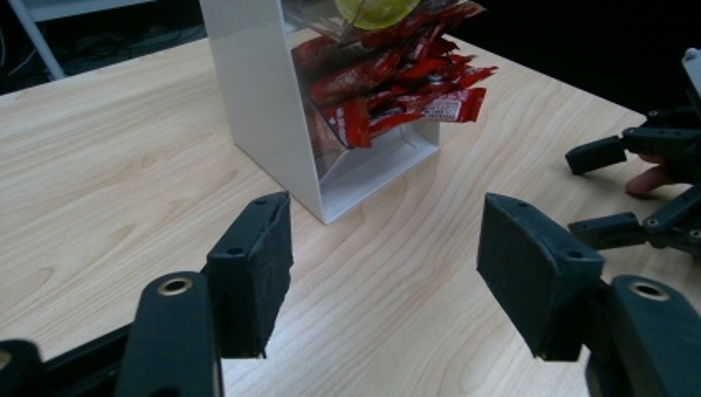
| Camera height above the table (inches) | 8.1 |
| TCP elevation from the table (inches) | 4.6 |
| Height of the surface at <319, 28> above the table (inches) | 5.3 |
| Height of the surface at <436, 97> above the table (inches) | 3.6 |
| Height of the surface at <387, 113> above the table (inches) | 3.6 |
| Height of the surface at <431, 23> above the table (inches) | 5.0 |
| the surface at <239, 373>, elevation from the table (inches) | 0.0 |
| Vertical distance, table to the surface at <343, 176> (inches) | 0.0 |
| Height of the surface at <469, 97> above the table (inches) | 3.8 |
